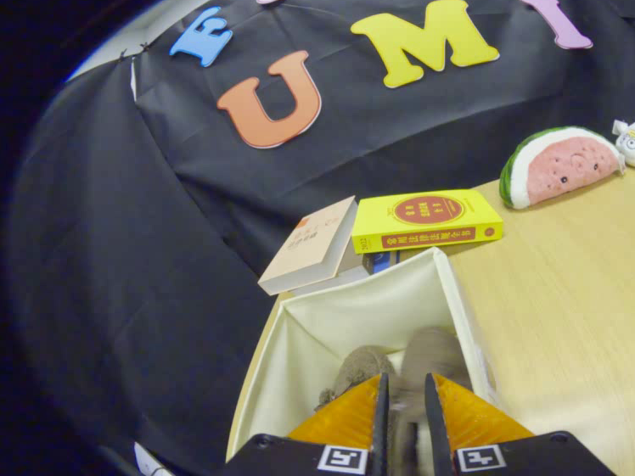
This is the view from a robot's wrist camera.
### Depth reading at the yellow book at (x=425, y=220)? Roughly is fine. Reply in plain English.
Depth: 18 in.

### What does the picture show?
It shows a gripper over an open box on a wooden table, with books, a watermelon plush and colourful letters on black cloth nearby.

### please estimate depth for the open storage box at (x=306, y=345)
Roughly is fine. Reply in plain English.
The open storage box at (x=306, y=345) sits about 12 in away.

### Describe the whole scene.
A gripper with orange fingers reaches toward an open, cream-coloured box holding brown items on a light wooden table. Books are stacked behind the box, and a watermelon-slice plush lies to the right. Colourful letters are fixed to black fabric in the background.

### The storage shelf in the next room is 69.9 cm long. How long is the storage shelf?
69.9 cm

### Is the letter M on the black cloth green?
No, the letter M is yellow.

